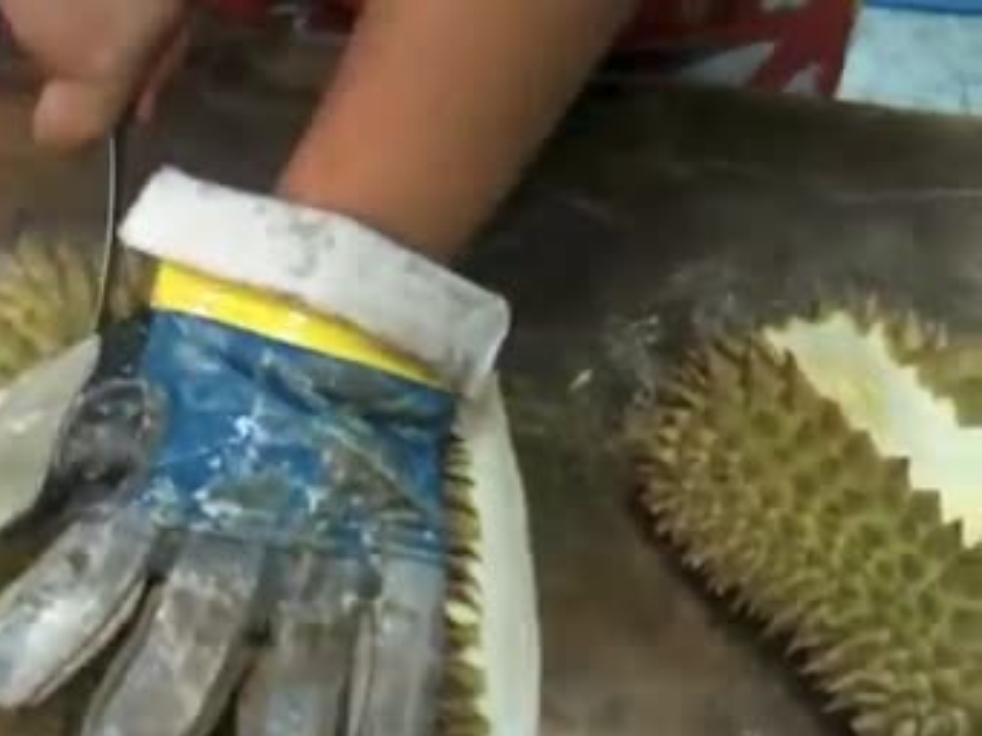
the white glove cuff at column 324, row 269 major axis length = 14.0 cm
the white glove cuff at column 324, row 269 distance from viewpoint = 141.5 cm
